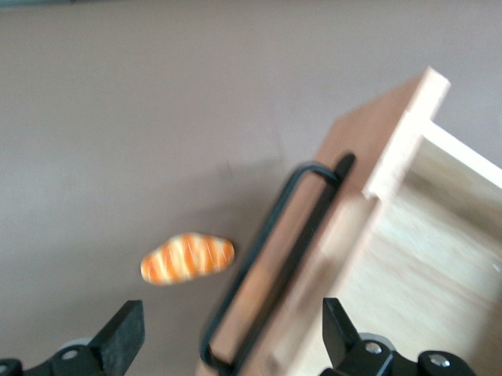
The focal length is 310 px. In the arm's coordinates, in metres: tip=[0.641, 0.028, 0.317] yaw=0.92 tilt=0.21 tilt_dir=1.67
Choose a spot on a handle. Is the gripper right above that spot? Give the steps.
Handle: at (249, 264)
Going straight down, the gripper lands at: (213, 223)
Offset right in the picture ≈ 0.018 m
Offset up in the picture ≈ 0.001 m
Picture right, in the arm's axes = (cos(yaw), sin(yaw)) = (cos(0.92), sin(0.92)) = (0.606, 0.796)
Picture up, in the arm's axes = (-sin(yaw), cos(yaw)) = (-0.796, 0.606)
Move = offset right × picture right + offset up × picture up = 0.018 × (0.606, 0.796) + 0.001 × (-0.796, 0.606) = (0.010, 0.015) m
Goal = tip + move = (0.641, 0.028) + (0.010, 0.015) = (0.651, 0.043) m
Distance to move = √(0.010² + 0.015²) = 0.018 m
Lined up (within 0.02 m)? 0.018 < 0.02, so yes
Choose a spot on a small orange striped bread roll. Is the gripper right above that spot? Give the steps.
Small orange striped bread roll: at (189, 258)
Going straight down, the gripper lands at: (213, 223)
Offset right in the picture ≈ -0.035 m
Offset up in the picture ≈ -0.045 m
Picture right, in the arm's axes = (cos(yaw), sin(yaw)) = (cos(0.92), sin(0.92)) = (0.606, 0.796)
Picture up, in the arm's axes = (-sin(yaw), cos(yaw)) = (-0.796, 0.606)
Move = offset right × picture right + offset up × picture up = -0.035 × (0.606, 0.796) + (-0.045) × (-0.796, 0.606) = (0.015, -0.055) m
Goal = tip + move = (0.641, 0.028) + (0.015, -0.055) = (0.656, -0.027) m
Distance to move = √(0.015² + (-0.055)²) = 0.057 m
Lined up (within 0.02 m)? 0.057 ≥ 0.02, so no
